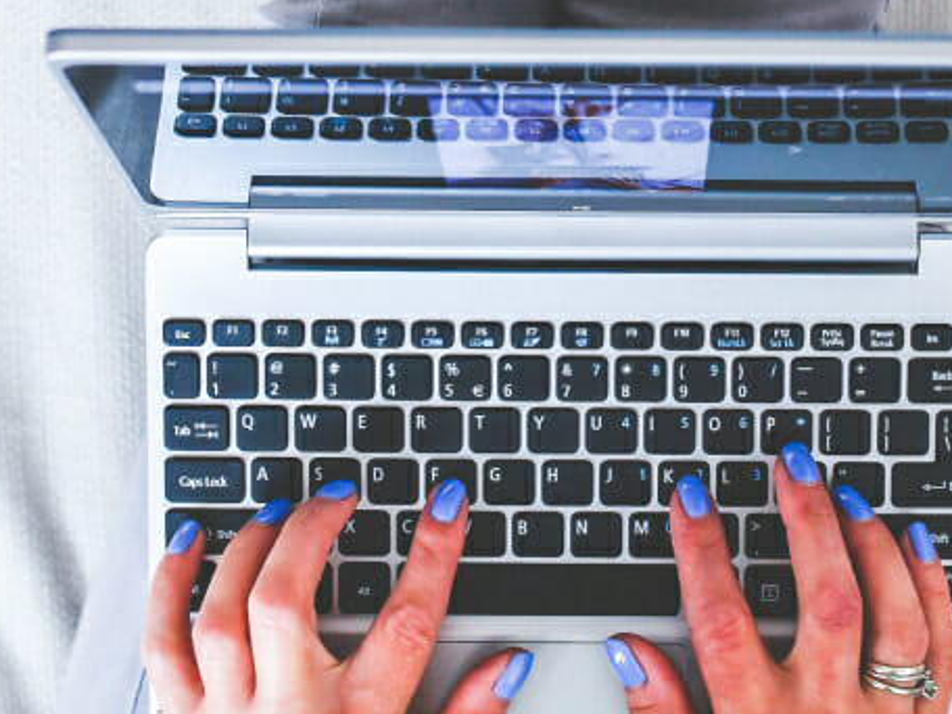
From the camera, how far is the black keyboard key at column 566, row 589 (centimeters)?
about 54.0 centimeters

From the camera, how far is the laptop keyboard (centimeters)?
about 53.9 centimeters

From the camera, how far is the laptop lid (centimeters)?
about 51.8 centimeters

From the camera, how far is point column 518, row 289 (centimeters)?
about 53.8 centimeters

